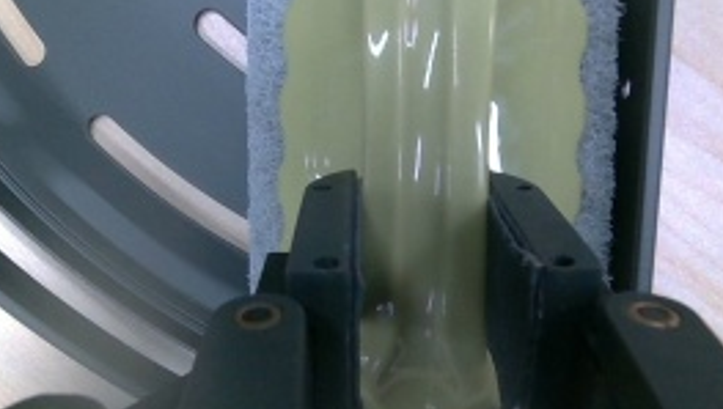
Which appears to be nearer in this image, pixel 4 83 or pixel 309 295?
pixel 309 295

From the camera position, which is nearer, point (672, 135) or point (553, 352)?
point (553, 352)

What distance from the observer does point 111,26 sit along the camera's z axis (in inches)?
6.14

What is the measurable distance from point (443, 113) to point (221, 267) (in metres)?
0.09

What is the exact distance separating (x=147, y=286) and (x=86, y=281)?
1.7 centimetres

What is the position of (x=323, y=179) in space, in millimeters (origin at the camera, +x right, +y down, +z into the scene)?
(-7, -4, 102)

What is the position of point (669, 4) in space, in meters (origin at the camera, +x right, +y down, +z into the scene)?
(0.057, -0.037, 0.109)

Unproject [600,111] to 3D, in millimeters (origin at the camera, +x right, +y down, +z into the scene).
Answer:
(46, -18, 114)

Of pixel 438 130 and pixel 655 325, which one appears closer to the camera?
pixel 655 325

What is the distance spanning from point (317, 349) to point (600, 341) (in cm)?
3.5

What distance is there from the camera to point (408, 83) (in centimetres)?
9.2

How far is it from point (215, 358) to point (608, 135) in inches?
3.32

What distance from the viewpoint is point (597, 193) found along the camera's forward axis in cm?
11.4

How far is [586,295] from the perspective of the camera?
0.250 feet

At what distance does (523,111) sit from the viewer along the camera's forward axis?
0.11 metres

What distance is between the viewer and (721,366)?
6.2cm

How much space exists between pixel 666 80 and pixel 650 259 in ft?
0.11

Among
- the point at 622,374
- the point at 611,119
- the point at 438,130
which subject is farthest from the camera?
the point at 611,119

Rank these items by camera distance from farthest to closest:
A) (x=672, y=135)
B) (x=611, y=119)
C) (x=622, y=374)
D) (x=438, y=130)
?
1. (x=672, y=135)
2. (x=611, y=119)
3. (x=438, y=130)
4. (x=622, y=374)

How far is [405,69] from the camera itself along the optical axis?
9.2 cm

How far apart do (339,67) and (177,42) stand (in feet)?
0.22

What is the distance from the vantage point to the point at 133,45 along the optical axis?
6.14 inches

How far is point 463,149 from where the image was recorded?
0.302ft
